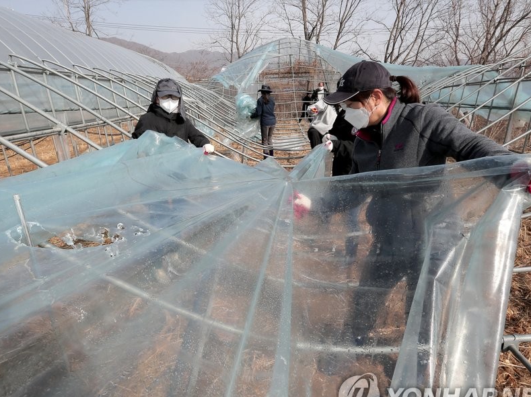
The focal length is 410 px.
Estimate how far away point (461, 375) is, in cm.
117.4
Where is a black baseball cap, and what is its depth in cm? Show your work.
Location: (359, 81)
Edges: (324, 99), (385, 68)
Apparent span = sqrt((385 - 324)^2 + (99 - 68)^2) = 68 px
Physical span: about 26.4 cm
Distance from the camera = focal length * physical span / apparent span = 410 * 26.4 / 68 = 159.2 cm
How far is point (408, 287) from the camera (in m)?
1.309
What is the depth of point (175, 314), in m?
1.163
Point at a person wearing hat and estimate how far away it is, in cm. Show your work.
Location: (400, 149)
Edges: (381, 341), (410, 79)
Apparent span = sqrt((410 - 381)^2 + (341 - 79)^2) = 264 px
Physical span: about 97.4 cm
Distance from the camera = focal length * physical span / apparent span = 410 * 97.4 / 264 = 151.3 cm
